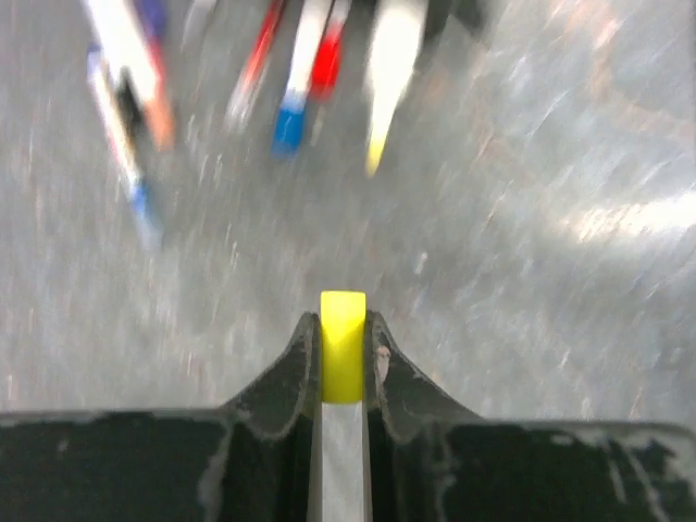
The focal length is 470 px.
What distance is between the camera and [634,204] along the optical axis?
263 mm

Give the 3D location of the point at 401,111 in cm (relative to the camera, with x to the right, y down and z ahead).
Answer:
(3.2, -9.0, 28.3)

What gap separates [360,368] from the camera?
0.319 ft

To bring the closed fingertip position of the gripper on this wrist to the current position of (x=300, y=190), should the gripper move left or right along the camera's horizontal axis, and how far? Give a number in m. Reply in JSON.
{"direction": "left", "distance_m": 0.030}

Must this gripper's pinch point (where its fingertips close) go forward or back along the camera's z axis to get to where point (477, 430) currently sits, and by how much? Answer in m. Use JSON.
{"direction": "back", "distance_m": 0.115}

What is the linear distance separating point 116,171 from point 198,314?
120 mm

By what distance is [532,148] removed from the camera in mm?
270

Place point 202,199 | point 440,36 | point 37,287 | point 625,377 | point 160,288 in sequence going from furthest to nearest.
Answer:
point 37,287 → point 160,288 → point 202,199 → point 625,377 → point 440,36

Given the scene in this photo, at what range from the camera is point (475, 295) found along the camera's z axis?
0.980 ft

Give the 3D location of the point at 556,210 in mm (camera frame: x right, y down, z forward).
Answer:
(122, -30, 274)

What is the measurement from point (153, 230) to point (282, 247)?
0.100m

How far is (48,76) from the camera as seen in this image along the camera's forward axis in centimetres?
33.6

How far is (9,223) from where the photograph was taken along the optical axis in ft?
1.239

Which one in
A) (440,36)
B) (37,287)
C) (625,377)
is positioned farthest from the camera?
(37,287)

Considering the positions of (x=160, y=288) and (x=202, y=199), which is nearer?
(x=202, y=199)

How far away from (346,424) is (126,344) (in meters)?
0.331

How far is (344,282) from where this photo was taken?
0.319 metres

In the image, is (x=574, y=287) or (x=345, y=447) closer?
(x=345, y=447)

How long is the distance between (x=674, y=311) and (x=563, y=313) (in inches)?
2.39

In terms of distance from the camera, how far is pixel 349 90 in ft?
0.941

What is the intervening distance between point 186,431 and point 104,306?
1.268 feet

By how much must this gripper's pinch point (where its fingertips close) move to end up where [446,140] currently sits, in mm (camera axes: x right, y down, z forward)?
(60, -91, 131)

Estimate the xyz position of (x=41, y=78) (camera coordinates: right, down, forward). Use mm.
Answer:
(-221, -132, 338)

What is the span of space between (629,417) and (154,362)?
34.2cm

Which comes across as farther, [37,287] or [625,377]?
[37,287]

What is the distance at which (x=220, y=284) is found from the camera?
0.343 m

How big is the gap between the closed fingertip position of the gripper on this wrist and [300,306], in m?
0.185
